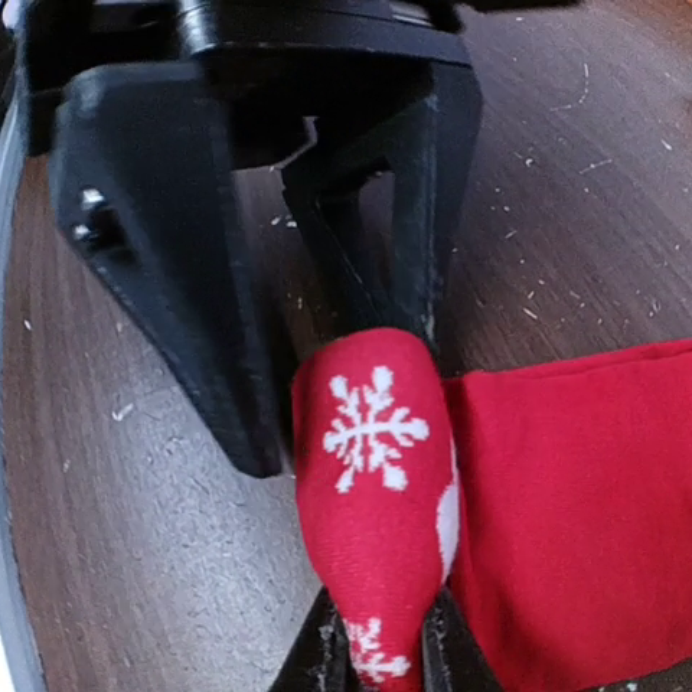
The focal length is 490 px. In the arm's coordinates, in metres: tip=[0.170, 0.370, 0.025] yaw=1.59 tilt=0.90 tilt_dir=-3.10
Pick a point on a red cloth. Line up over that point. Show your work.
Red cloth: pixel (642, 483)
Spot straight below the gripper: (386, 605)
Error right in the image ≈ 0.065 m
Error up in the image ≈ 0.024 m
Image right, in the arm's axes = (cos(yaw), sin(yaw)) = (cos(1.59), sin(1.59)) = (-0.019, 1.000)
Image up, in the arm's axes = (-sin(yaw), cos(yaw)) = (-1.000, -0.019)
Move = error right × image right + error up × image up = 0.065 × (-0.019, 1.000) + 0.024 × (-1.000, -0.019) = (-0.025, 0.065) m
New position = tip + move = (0.170, 0.370) + (-0.025, 0.065) = (0.145, 0.435) m
Length of the move = √((-0.025)² + 0.065²) = 0.070 m
Lined up before moving (within 0.02 m)? 0.070 ≥ 0.02, so no
